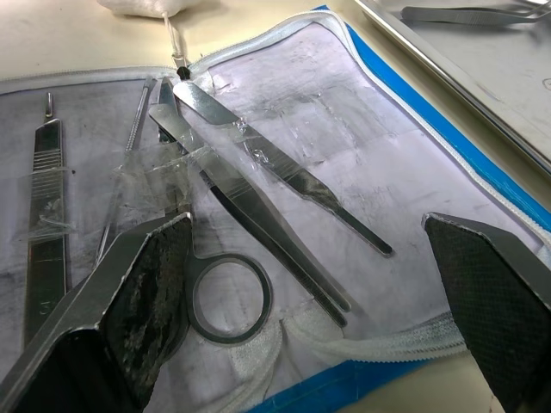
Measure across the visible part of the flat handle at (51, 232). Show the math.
Physical size ~ 1.2 cm
Endpoints: (29, 231), (67, 233)
Apparent size = sqrt((67 - 29)**2 + (233 - 231)**2) = 38 px
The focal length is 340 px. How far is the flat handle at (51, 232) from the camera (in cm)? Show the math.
Distance = focal length * physical size / apparent size = 340 * 1.2 / 38 = 10.7 cm
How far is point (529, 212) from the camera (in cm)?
10.7
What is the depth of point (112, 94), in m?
0.152
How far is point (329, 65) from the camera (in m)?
0.160
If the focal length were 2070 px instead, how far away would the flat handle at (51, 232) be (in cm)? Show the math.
Distance = focal length * physical size / apparent size = 2070 * 1.2 / 38 = 65.4 cm
